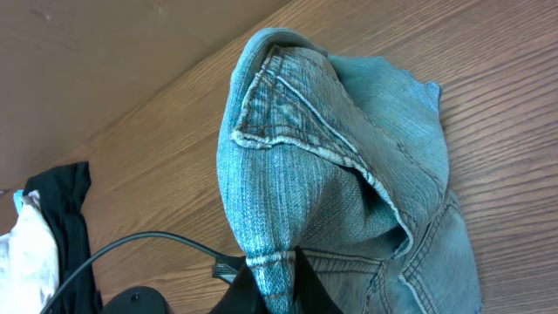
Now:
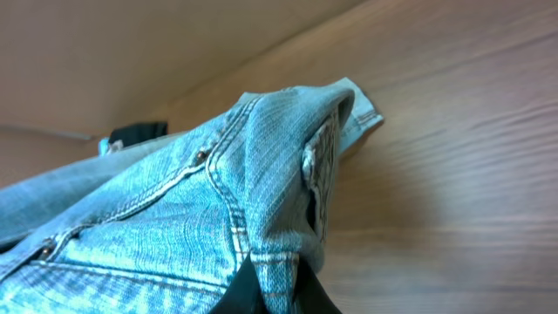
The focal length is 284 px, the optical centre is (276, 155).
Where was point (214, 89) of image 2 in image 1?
[132, 121]
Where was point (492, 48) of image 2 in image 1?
[366, 53]
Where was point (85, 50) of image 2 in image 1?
out of view
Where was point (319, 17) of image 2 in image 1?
[221, 40]
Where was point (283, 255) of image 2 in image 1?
on the gripper
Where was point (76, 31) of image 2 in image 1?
out of view
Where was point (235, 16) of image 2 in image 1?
[134, 47]
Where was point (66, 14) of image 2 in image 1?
out of view
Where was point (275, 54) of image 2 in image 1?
[186, 79]
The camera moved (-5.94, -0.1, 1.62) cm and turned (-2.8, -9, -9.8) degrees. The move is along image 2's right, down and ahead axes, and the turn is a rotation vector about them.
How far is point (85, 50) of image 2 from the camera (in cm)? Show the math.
Same point in image 1: out of view, so can't triangulate
Depth by eye ≈ 52.1 cm
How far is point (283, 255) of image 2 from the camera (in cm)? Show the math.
Same point in image 1: it moves with the camera, so can't triangulate
Depth by eye ≈ 7.2 cm
